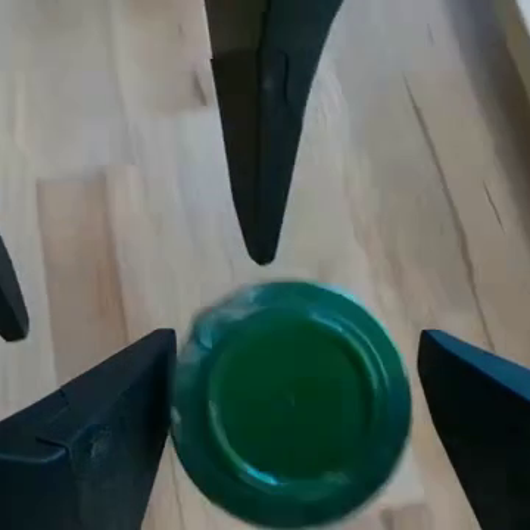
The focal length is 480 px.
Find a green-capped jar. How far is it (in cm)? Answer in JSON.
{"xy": [290, 401], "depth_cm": 8.6}
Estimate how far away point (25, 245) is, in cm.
19.7
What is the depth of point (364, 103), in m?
0.222
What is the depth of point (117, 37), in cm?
22.3
